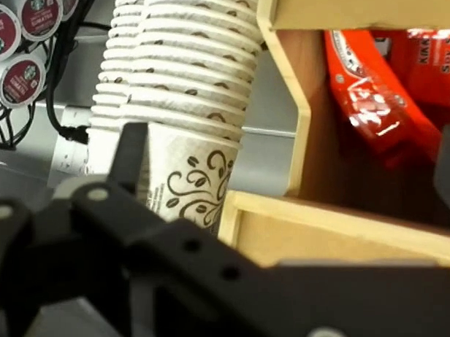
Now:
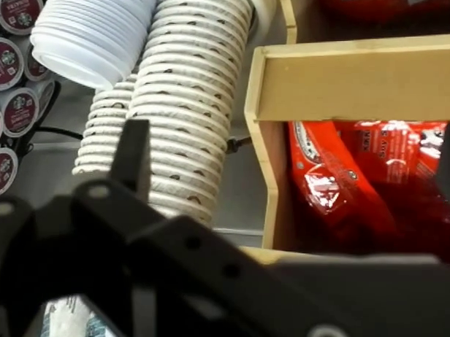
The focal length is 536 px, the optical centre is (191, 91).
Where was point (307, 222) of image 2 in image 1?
[352, 141]
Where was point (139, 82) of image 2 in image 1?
out of view
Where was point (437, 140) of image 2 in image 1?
out of view
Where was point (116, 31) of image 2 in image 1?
out of view
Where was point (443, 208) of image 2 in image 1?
out of view
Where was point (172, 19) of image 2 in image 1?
out of view
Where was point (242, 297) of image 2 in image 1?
on the gripper
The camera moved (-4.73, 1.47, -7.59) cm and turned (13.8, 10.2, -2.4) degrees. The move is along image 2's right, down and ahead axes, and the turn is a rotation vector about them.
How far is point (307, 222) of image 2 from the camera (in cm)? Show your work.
Match in image 1: (352, 141)
Lens distortion: small
Without the rotation = (352, 141) rotated by (-13.8, -10.2, 2.4) degrees = (253, 278)
Parallax in y = 278 − 222 = 56 px
Pixels from centre = 278 − 91 = 187 px
Depth = (focal length × move down − pixels from centre × move ahead) ÷ parallax = (536 × 1.47 − 187 × (-7.59)) ÷ 56 = (787.92 − (-1419.33)) ÷ 56 = 2207.25 ÷ 56 = 39.4 cm
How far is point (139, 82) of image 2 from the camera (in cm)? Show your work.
Match in image 1: out of view, so can't triangulate
Estimated depth ≈ 44.2 cm
